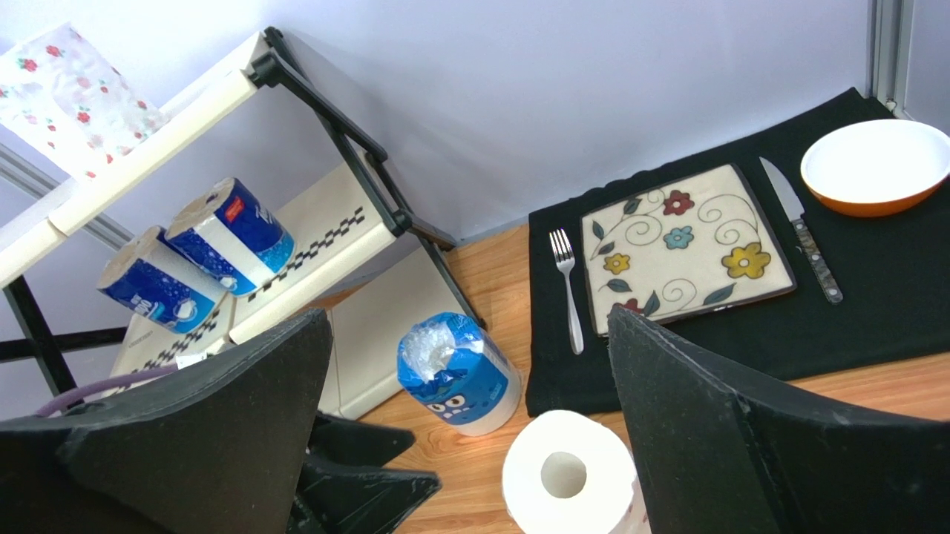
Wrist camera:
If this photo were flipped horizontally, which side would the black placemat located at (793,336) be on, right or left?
left

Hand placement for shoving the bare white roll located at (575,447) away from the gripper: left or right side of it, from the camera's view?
left

